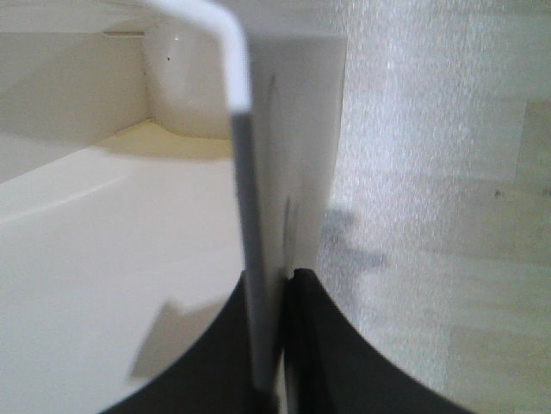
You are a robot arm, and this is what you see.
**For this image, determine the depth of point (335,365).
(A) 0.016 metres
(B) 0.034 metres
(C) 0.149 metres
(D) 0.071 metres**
D

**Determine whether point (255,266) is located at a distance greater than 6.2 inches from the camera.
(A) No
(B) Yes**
A

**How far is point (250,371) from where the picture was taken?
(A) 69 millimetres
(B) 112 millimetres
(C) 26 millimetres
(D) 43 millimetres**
A

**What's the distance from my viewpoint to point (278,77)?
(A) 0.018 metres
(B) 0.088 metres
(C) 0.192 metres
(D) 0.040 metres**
B

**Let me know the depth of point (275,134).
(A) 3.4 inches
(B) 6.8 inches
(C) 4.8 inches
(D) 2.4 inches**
A

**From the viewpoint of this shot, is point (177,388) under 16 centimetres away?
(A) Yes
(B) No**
A

